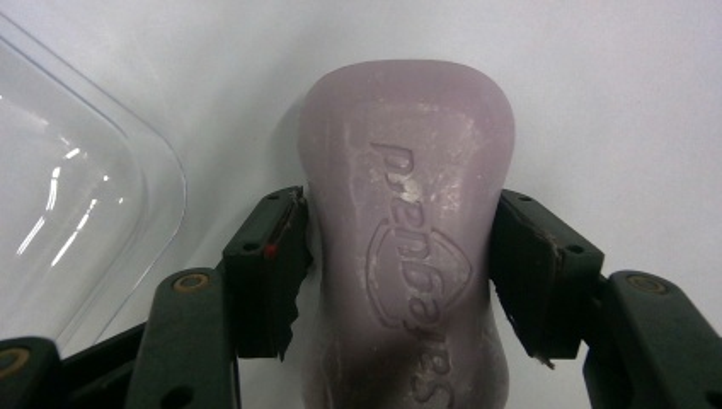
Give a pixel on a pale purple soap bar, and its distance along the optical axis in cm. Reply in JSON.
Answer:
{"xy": [407, 256], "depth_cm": 6.9}

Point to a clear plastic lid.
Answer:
(68, 196)

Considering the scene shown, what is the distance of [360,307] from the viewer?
0.070m

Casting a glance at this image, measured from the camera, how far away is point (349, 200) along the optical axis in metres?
0.069

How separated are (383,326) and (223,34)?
0.091 m

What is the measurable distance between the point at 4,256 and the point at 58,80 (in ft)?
0.178

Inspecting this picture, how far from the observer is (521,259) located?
7.4 centimetres

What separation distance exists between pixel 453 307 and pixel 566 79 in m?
0.077

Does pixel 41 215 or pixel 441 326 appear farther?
pixel 41 215

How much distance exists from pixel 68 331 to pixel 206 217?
5.5cm

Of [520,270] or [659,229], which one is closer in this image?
[520,270]

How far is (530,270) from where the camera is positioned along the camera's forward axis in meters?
0.072

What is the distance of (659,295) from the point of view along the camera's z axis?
6.0 centimetres

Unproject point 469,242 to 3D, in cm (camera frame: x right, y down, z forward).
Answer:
(2.1, 0.7, 7.1)

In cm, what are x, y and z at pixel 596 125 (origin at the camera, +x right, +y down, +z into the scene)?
(6.8, -2.3, 10.6)

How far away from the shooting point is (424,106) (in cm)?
6.8

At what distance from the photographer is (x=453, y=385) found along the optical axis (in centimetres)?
7.0

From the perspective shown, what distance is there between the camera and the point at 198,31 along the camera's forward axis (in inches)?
4.12
